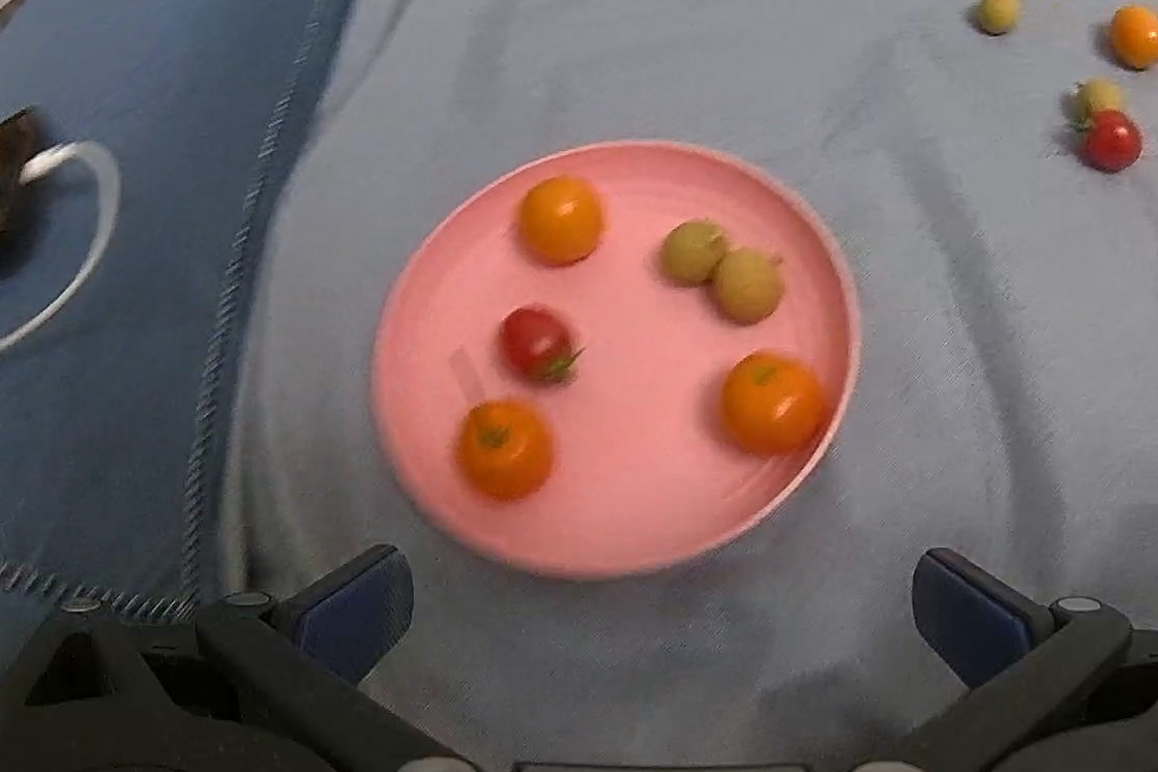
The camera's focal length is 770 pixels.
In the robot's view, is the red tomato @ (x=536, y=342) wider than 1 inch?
Yes
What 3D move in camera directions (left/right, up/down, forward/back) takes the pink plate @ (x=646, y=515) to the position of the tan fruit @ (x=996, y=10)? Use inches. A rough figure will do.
Right 8 inches, then up 10 inches, then forward 4 inches
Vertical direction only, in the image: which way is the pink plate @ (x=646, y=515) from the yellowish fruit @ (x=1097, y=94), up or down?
Down
